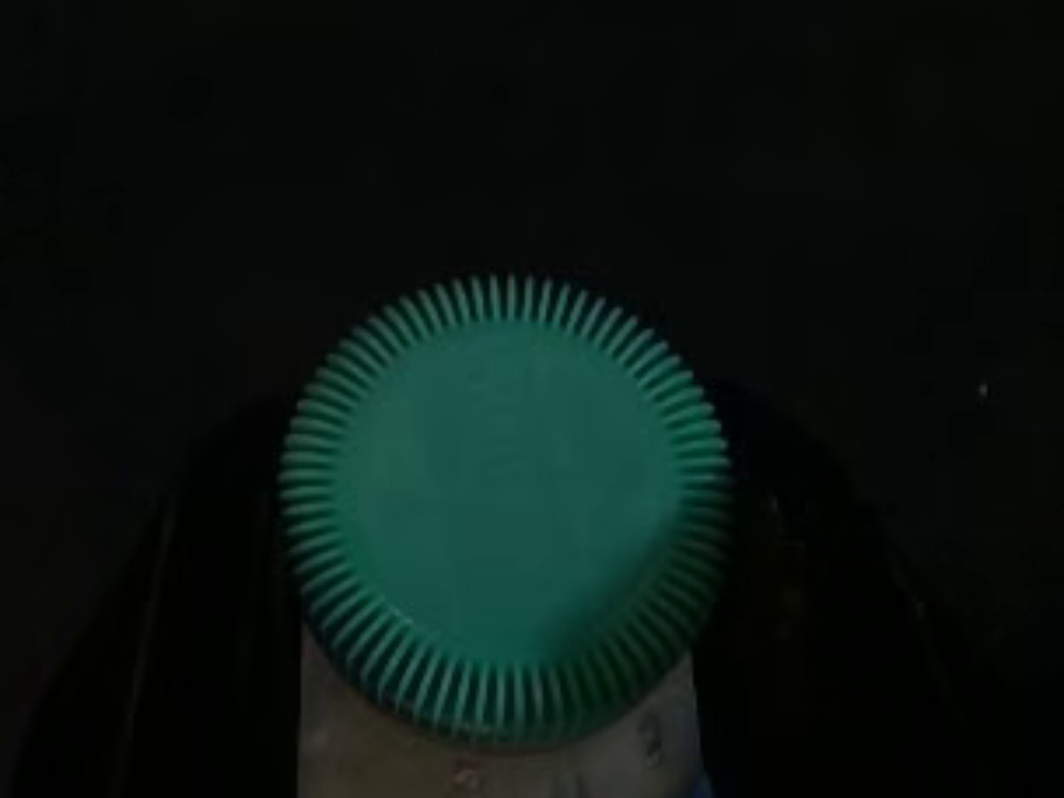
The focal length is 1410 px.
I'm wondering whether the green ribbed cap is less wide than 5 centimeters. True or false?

true

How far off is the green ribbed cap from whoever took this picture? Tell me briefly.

Estimated at 8.4 centimeters.

